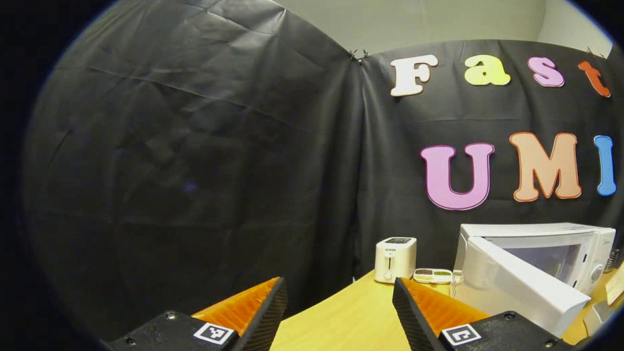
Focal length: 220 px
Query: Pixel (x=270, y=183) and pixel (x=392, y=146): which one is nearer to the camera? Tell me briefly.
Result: Of pixel (x=270, y=183) and pixel (x=392, y=146), the lower depth value goes to pixel (x=270, y=183).
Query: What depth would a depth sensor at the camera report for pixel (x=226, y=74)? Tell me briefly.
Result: Looking through the camera, pixel (x=226, y=74) is about 494 mm away.
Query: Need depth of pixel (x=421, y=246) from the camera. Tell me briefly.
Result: Pixel (x=421, y=246) lies at roughly 768 mm from the camera.
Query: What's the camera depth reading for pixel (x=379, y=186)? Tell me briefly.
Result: The z-distance from the camera to pixel (x=379, y=186) is 927 mm.
